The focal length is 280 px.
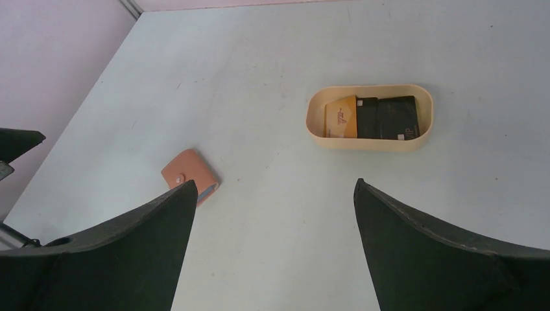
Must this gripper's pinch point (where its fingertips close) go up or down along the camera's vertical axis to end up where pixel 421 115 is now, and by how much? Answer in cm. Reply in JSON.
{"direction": "up", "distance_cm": 7.8}

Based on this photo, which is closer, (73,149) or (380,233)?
(380,233)

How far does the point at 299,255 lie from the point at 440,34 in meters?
0.46

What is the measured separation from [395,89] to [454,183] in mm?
166

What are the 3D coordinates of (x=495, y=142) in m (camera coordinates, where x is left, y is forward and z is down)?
(-0.308, 0.392, -0.019)

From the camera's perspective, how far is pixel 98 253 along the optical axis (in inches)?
2.64

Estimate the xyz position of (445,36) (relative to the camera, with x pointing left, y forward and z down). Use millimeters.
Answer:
(-298, 490, -211)

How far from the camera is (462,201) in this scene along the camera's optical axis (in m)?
0.38

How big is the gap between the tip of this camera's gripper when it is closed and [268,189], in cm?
33.0

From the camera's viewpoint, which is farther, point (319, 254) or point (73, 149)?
point (73, 149)

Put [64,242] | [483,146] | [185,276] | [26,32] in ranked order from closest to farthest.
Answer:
[64,242] < [483,146] < [185,276] < [26,32]

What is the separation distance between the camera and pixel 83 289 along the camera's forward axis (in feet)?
0.20

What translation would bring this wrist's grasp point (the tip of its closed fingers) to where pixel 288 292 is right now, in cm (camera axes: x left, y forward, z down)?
(-1.7, 24.9, 17.9)

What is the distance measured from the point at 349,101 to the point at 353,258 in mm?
250

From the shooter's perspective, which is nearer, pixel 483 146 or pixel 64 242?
pixel 64 242

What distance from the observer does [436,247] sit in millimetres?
74

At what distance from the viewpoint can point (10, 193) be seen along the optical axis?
70.8cm

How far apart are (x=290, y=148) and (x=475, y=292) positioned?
440 millimetres

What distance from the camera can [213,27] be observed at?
72.9 cm

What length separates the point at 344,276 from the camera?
383 mm

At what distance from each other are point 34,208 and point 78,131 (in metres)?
0.21

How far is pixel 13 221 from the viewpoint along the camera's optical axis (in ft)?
2.17

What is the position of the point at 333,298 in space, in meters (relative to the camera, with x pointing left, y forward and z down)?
(-0.075, 0.377, 0.194)

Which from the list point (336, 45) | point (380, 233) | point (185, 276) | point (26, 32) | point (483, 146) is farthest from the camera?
point (26, 32)

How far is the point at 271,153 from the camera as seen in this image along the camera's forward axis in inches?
19.89

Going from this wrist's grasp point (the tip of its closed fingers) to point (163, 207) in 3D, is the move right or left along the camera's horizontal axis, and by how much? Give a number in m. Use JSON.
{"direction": "left", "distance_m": 0.042}

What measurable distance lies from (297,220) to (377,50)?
34.9 centimetres
